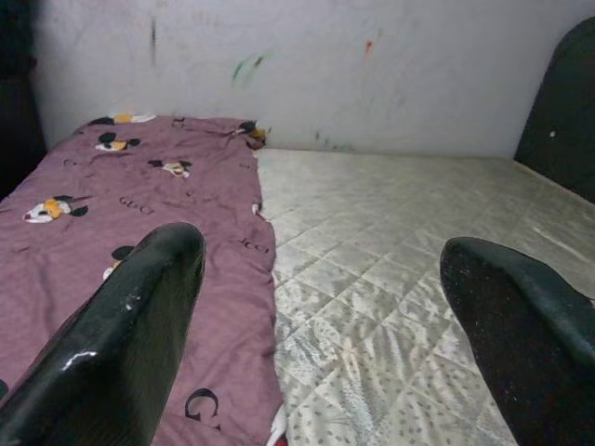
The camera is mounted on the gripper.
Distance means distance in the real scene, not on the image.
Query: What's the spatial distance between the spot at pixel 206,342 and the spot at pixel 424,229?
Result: Around 632 mm, point to point.
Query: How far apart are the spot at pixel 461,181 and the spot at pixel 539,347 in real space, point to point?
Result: 1337 mm or so.
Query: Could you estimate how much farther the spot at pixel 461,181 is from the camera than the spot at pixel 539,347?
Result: by 1227 mm
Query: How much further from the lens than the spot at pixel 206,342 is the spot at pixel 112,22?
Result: The spot at pixel 112,22 is farther by 619 mm.
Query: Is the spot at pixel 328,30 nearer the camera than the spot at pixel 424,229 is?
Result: no
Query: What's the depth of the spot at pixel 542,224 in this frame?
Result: 1065 mm or so.
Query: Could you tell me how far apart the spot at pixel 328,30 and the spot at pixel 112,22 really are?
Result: approx 683 mm
